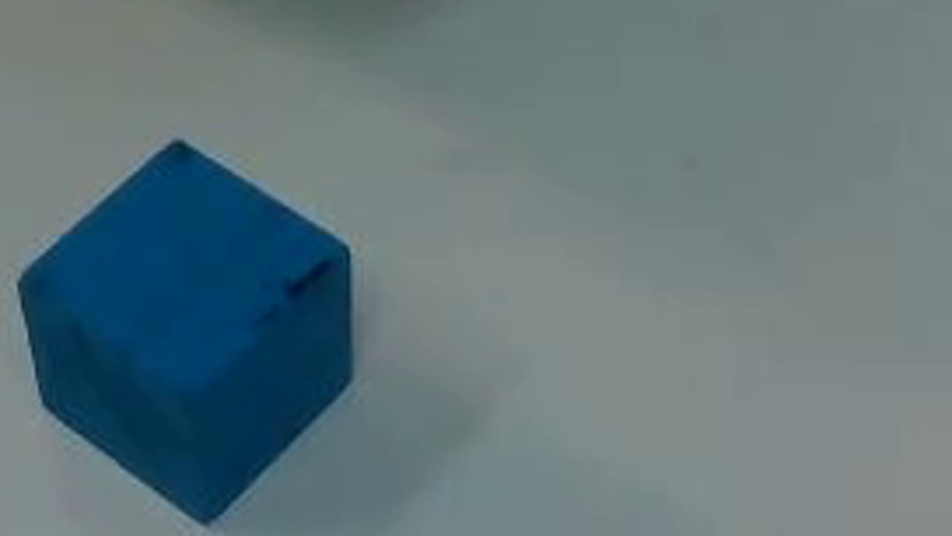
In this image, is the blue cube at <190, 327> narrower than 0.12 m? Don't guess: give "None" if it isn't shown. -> Yes
